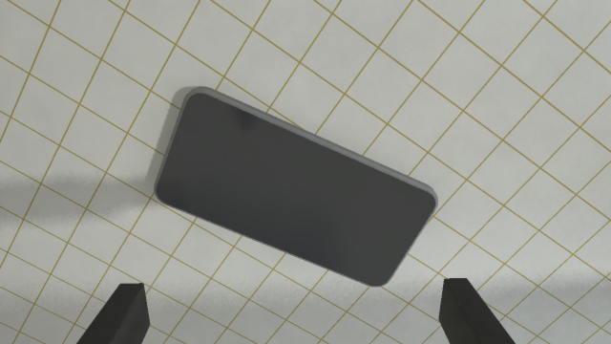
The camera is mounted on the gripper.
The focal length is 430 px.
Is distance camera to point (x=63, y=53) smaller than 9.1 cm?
no

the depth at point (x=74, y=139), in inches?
~9.0 in

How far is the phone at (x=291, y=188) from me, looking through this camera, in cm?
~22.8 cm

